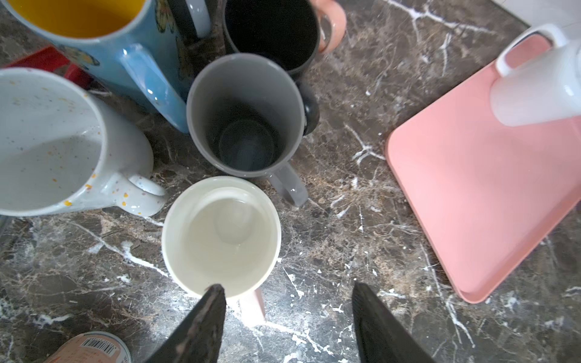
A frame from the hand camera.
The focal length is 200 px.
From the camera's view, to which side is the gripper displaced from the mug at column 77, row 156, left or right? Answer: right
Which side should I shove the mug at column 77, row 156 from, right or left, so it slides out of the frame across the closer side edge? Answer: right
